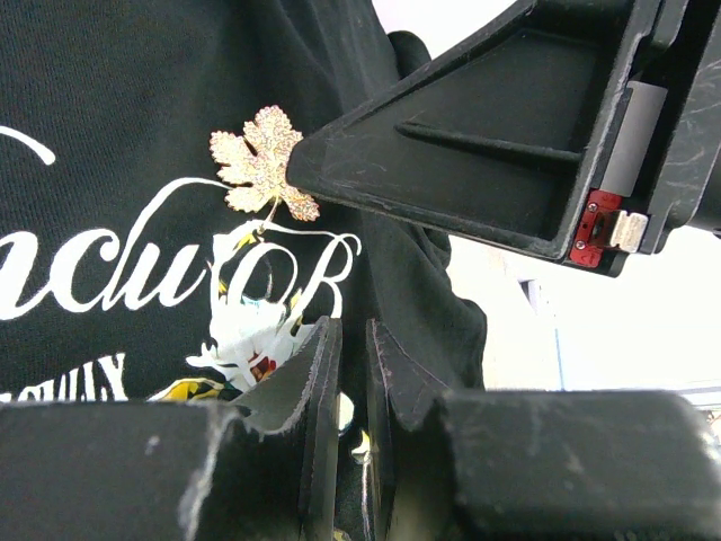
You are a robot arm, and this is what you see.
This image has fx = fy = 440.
Measure the gap from the fingertips to the small gold leaf-shaped brooch. (Unit: centimeters) Roughly is fine. Number only.

6

how far in front of the tool tip is the black garment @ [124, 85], along the approach
(Unit: centimeters) Roughly is fine. Number only.

3

Left or right of the gripper: the black garment?

left

